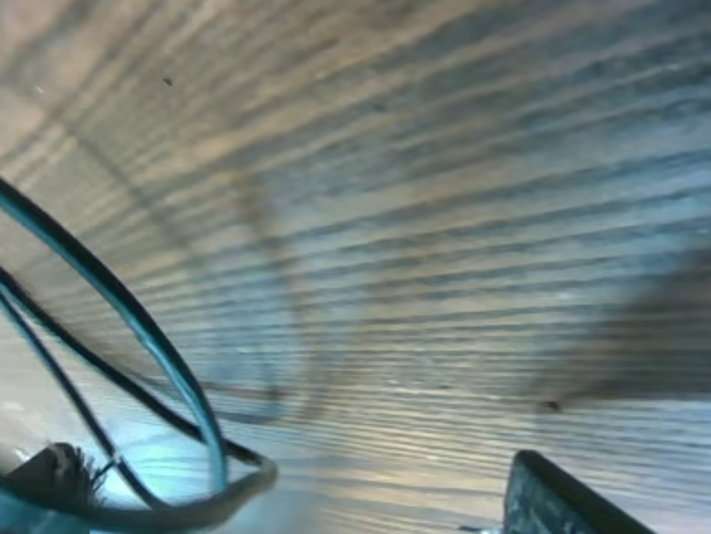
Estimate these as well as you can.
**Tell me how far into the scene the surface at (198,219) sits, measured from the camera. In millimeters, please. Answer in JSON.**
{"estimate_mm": 106}

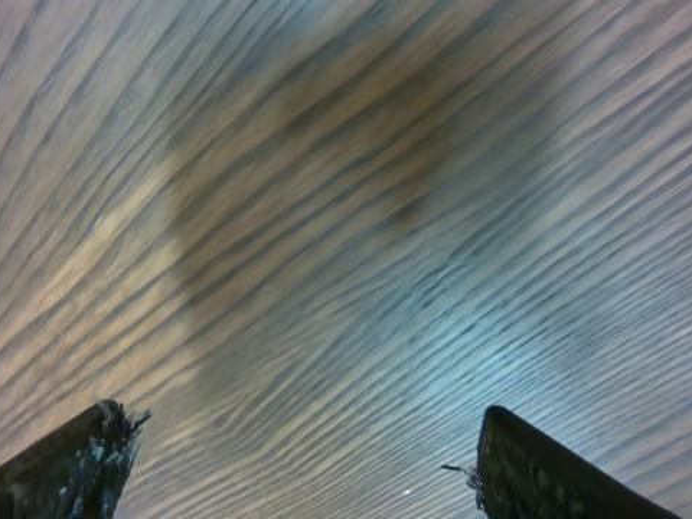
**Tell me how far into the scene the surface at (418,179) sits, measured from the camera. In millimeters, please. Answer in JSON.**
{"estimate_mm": 125}

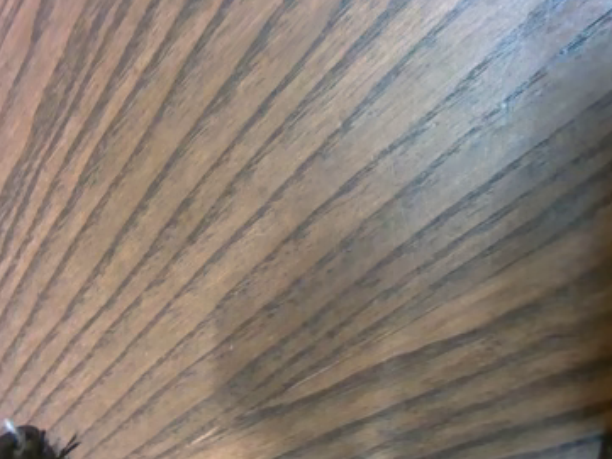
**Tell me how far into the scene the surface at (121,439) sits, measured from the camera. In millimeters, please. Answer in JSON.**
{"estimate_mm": 166}

